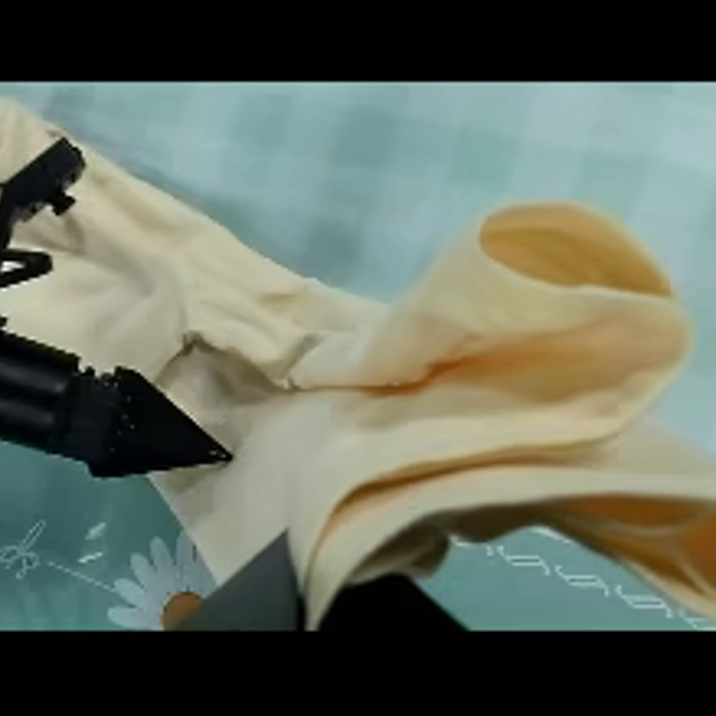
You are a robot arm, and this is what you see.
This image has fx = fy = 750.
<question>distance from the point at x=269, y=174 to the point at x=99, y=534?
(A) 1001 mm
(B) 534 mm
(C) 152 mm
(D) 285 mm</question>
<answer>D</answer>
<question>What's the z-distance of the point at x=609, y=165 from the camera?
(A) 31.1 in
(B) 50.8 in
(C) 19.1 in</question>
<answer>C</answer>
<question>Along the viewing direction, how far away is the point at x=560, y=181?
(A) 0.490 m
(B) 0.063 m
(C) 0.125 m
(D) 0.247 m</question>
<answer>A</answer>
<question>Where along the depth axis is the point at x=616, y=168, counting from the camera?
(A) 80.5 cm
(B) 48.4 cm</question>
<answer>B</answer>
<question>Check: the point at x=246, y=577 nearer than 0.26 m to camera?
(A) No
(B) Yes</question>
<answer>B</answer>
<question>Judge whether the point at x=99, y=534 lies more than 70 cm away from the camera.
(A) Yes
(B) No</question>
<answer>B</answer>
